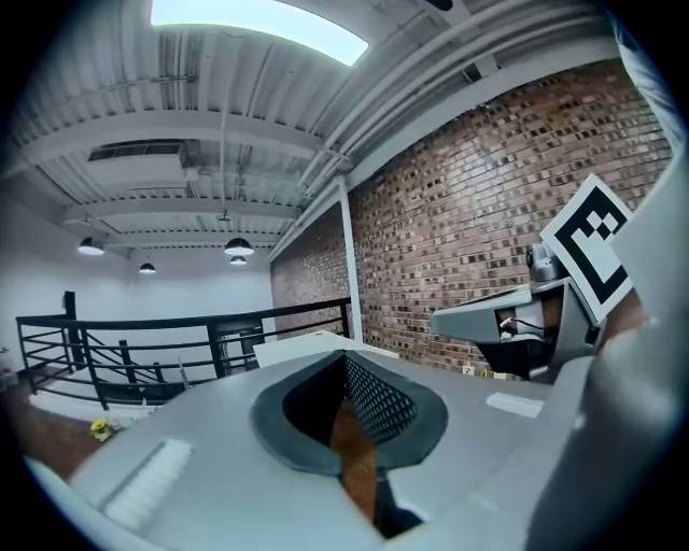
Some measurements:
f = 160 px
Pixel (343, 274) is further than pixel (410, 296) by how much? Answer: 86 cm.
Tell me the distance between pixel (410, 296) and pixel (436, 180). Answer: 104 cm.
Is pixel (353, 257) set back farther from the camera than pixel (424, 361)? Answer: Yes.
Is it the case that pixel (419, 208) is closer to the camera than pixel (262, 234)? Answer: Yes.
